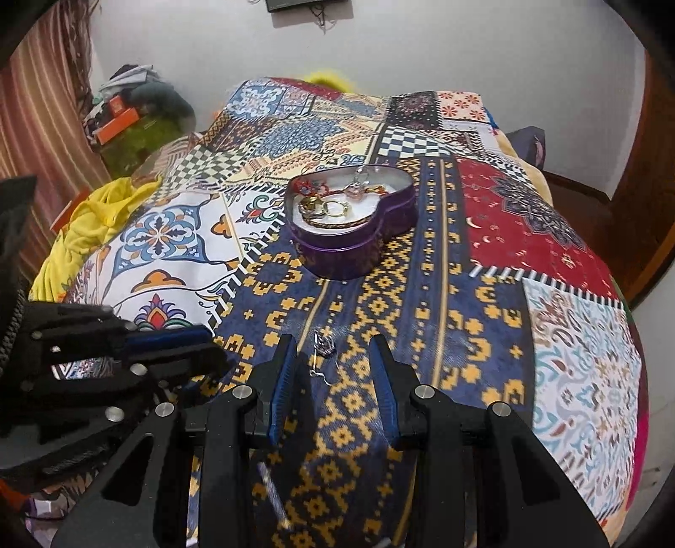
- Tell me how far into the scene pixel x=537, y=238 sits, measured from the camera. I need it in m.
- 0.153 m
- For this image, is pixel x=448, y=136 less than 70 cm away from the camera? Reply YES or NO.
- YES
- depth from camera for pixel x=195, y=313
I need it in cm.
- 15.9 cm
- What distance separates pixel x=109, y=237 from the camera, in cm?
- 45.0 cm
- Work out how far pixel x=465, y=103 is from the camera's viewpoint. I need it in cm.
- 50.3 cm
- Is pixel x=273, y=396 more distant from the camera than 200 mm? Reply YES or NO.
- NO
